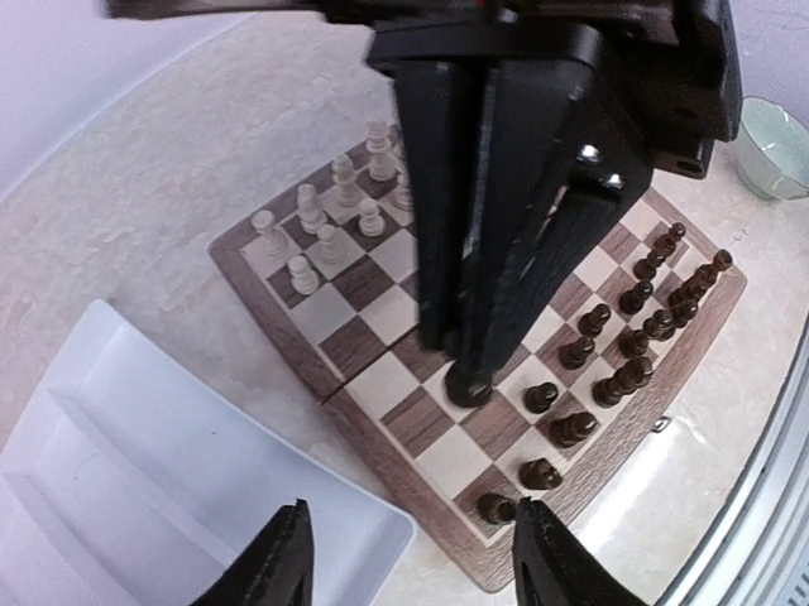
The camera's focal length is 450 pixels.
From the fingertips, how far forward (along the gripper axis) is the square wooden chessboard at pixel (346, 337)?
16.4 cm
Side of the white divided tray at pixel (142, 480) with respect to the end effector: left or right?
left
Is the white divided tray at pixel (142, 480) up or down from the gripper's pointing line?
down
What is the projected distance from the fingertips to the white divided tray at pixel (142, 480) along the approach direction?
10.9 cm
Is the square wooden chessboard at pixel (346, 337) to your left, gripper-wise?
yes
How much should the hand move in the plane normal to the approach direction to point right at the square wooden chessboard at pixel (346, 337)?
3.5 cm to the left / 4.6 cm down
